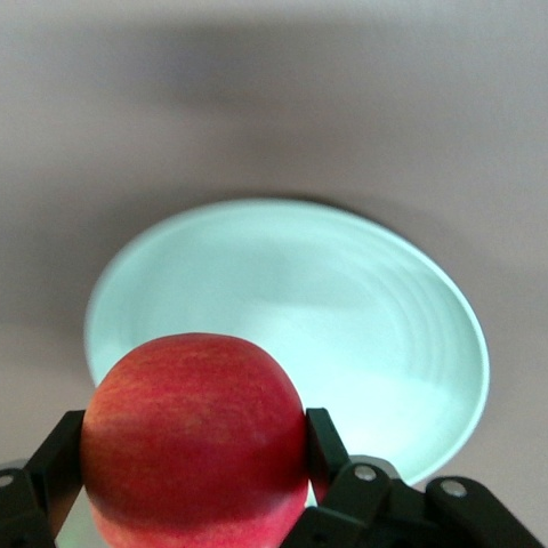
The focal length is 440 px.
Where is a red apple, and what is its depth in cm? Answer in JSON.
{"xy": [193, 440], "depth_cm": 12.6}
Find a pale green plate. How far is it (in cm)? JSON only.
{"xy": [351, 297], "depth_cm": 23.7}
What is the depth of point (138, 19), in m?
0.198
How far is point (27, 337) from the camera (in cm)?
30.5
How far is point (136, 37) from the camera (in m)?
0.201
